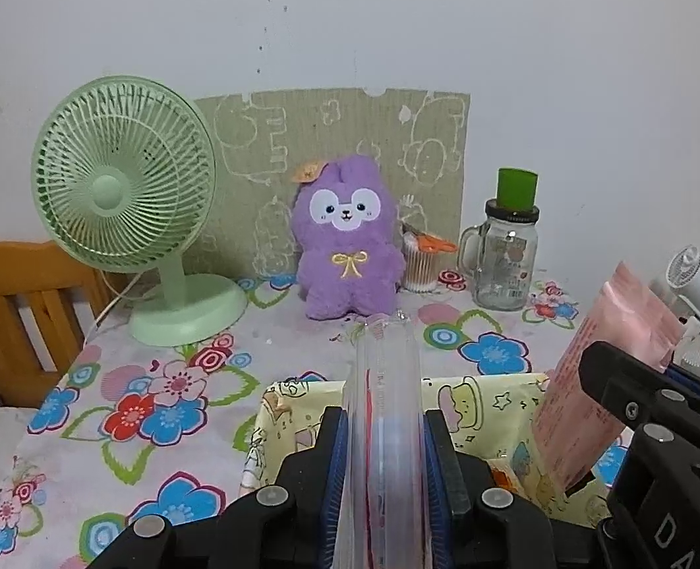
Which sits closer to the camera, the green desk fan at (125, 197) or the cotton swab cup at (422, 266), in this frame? green desk fan
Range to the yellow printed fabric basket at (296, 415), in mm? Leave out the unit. 262
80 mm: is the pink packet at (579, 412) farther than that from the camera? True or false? True.
